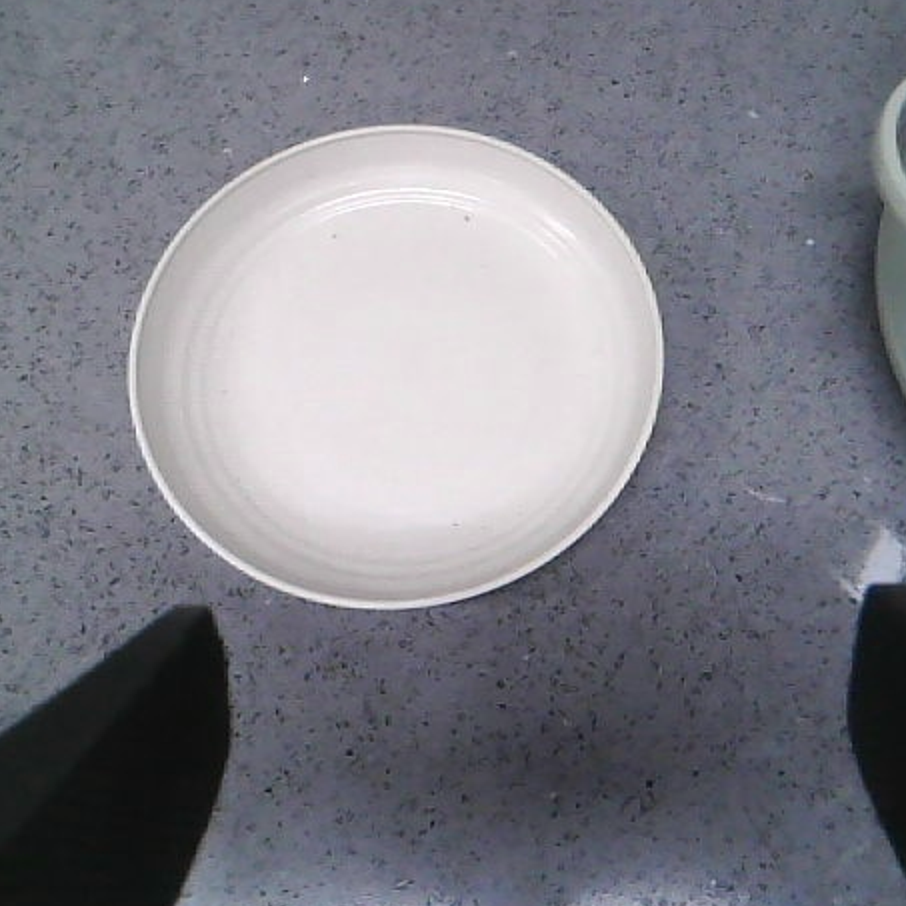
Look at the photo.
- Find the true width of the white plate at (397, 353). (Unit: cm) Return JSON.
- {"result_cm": 19.2}
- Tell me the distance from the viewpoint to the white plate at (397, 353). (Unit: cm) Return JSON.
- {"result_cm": 38.5}
